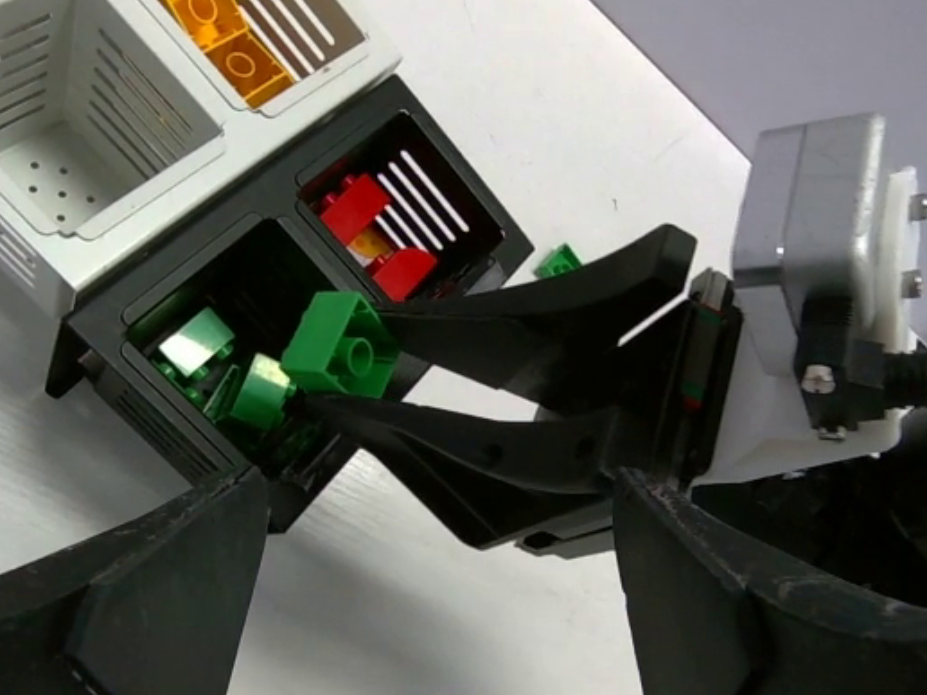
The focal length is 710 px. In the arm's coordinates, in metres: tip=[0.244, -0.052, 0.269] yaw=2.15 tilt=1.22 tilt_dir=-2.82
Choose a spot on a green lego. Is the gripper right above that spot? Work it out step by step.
Green lego: pixel (342, 351)
Spot straight below the gripper: (161, 542)
Offset right in the picture ≈ 0.012 m
Offset up in the picture ≈ 0.054 m
Picture right, in the arm's axes = (cos(yaw), sin(yaw)) = (cos(2.15), sin(2.15)) = (-0.547, 0.837)
Picture up, in the arm's axes = (-sin(yaw), cos(yaw)) = (-0.837, -0.547)
Move = offset right × picture right + offset up × picture up = 0.012 × (-0.547, 0.837) + 0.054 × (-0.837, -0.547) = (-0.052, -0.019) m
Target = tip + move = (0.244, -0.052) + (-0.052, -0.019) = (0.192, -0.071) m
Length of the move = √((-0.052)² + (-0.019)²) = 0.055 m
Lined up (within 0.02 m)? 0.055 ≥ 0.02, so no
